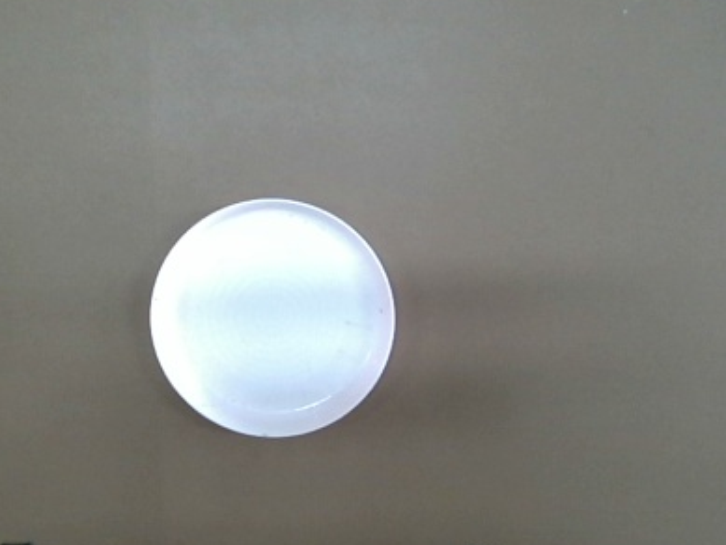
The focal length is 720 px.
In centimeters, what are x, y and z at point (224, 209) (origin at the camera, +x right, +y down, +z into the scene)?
(-10.2, -4.6, 52.7)

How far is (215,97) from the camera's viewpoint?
533mm

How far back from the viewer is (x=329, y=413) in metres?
0.559

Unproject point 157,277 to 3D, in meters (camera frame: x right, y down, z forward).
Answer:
(-0.160, 0.004, 0.550)

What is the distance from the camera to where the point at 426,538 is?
596 millimetres

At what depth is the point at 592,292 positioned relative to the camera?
57.5cm

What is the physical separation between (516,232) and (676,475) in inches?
9.59

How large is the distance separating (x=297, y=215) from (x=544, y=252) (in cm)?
19.1

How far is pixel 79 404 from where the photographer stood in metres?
0.560

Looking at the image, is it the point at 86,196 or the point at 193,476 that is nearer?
the point at 86,196

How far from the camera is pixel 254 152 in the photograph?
0.541 meters

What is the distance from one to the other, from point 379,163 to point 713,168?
251 millimetres

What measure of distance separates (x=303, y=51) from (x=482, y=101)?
137 millimetres

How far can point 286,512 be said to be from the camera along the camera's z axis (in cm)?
58.5

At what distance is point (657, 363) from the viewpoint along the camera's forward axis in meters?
0.587

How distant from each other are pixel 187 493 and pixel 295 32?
37.1cm

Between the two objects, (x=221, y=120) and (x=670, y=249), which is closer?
(x=221, y=120)

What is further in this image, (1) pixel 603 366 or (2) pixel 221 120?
(1) pixel 603 366

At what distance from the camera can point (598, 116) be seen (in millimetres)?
555

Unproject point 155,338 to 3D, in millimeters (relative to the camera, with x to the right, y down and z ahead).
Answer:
(-158, 50, 538)

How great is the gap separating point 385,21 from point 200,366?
29.4 centimetres
